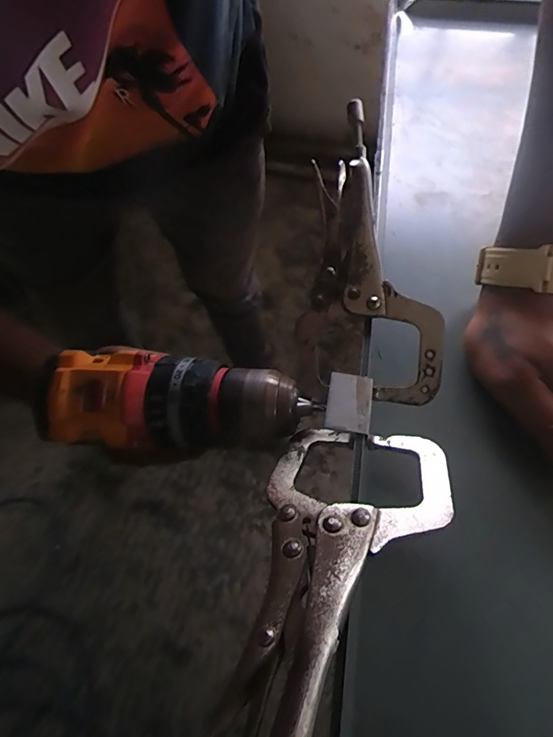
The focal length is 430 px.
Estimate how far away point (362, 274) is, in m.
0.246
